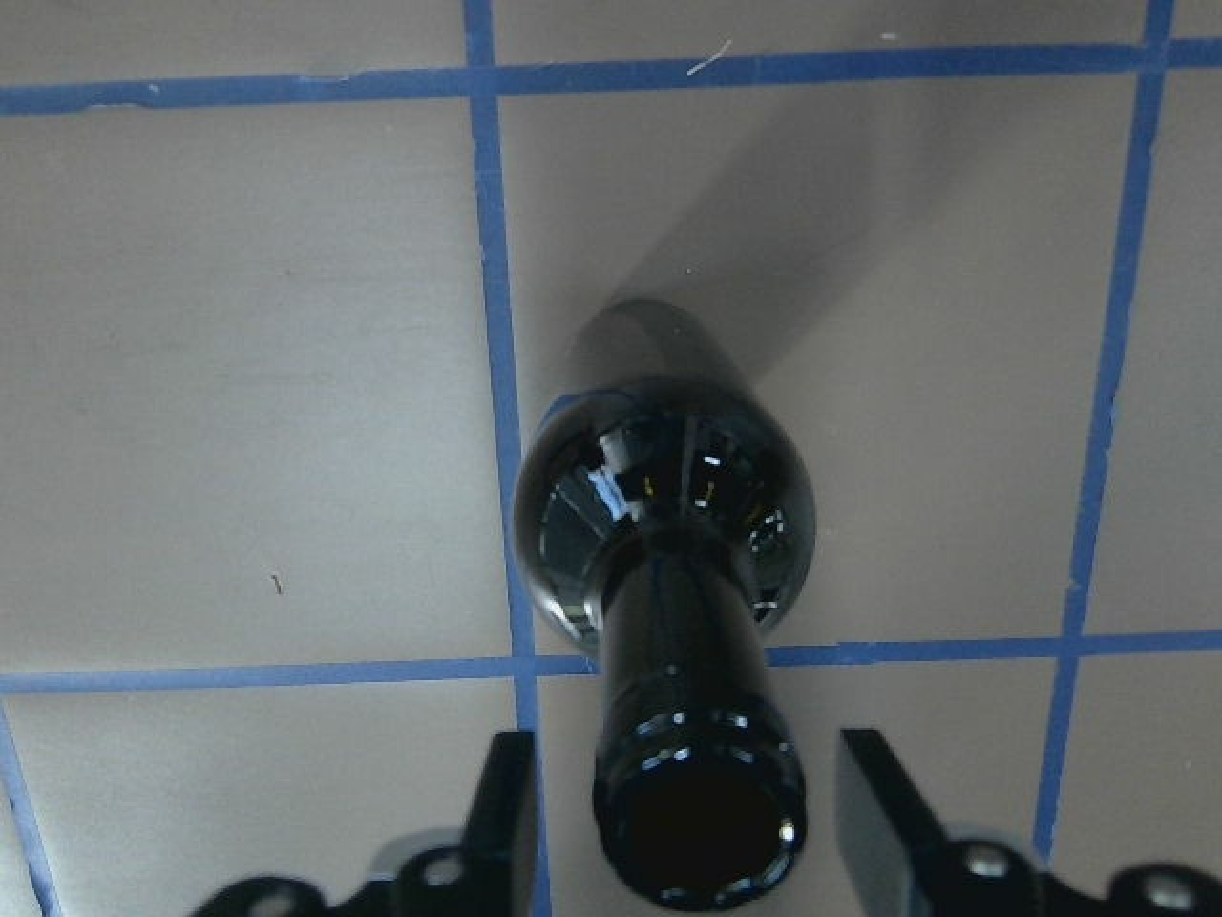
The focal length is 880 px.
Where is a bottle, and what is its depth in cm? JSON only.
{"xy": [663, 507], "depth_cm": 18.5}
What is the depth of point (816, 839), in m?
0.415
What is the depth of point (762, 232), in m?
0.333
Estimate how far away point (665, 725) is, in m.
0.120
